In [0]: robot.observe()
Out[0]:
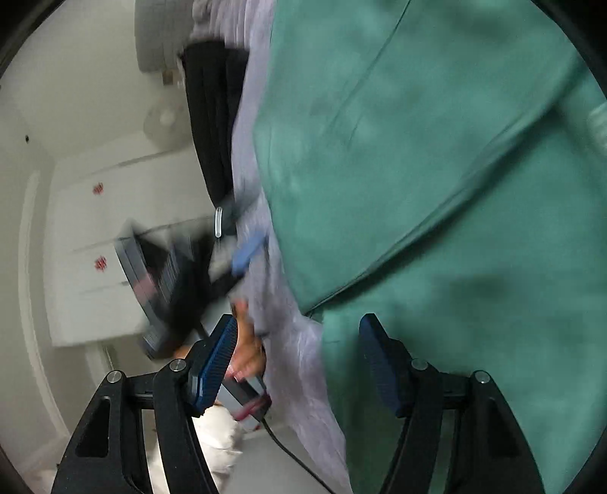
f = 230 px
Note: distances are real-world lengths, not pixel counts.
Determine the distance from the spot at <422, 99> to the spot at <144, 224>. approx 207.0 cm
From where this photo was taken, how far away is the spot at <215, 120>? Estimated at 32.4 cm.
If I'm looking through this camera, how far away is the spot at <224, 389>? Around 19.7 cm.
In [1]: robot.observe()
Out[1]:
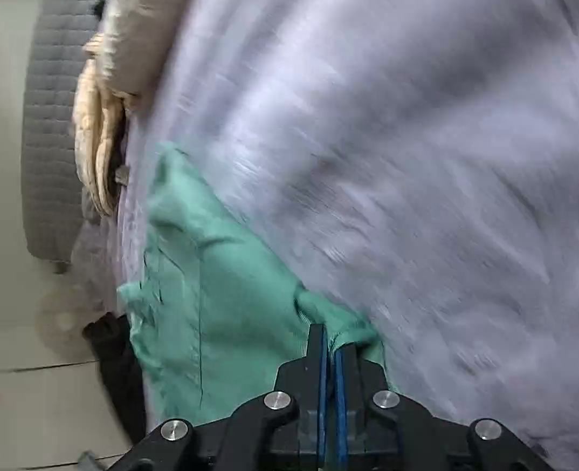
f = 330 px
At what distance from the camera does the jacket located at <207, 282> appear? I'd say 17.2 cm.
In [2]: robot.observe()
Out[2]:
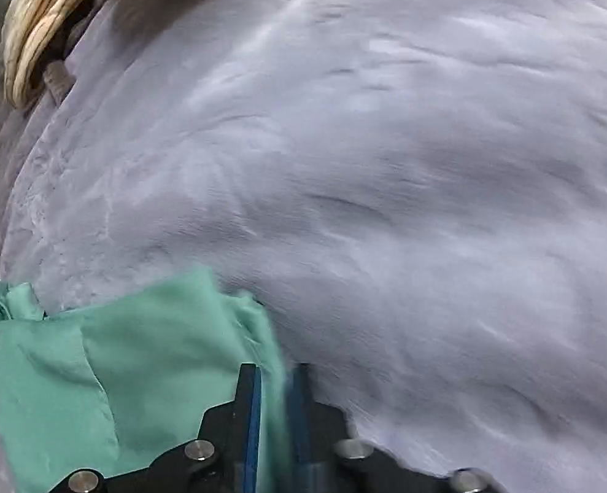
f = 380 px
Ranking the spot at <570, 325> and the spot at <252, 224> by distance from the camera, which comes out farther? I think the spot at <252, 224>.
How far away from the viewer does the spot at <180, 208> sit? Somewhere near 15.2 cm.
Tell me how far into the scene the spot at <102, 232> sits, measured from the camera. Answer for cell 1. Its depth is about 119.8 cm.
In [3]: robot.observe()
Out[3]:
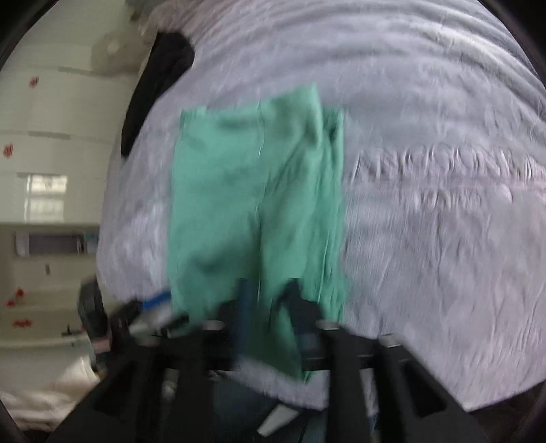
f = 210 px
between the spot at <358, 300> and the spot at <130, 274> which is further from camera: Looks like the spot at <130, 274>.
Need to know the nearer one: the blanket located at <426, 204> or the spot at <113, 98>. the blanket located at <426, 204>
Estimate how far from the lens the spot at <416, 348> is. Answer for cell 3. 10.9 cm.
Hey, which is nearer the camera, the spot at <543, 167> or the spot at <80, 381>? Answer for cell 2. It looks like the spot at <543, 167> is nearer.
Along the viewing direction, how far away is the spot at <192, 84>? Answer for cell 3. The camera is 35.1 cm from the spot at <192, 84>.
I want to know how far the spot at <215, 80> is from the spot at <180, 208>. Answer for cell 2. ~6.9 cm
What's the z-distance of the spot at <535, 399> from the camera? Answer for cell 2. 7.5 cm, roughly.
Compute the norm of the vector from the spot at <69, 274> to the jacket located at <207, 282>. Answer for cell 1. About 250.9 cm.
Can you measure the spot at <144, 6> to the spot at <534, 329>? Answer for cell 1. My estimate is 43.4 cm.
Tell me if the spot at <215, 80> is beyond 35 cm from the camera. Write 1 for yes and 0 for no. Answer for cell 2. 0
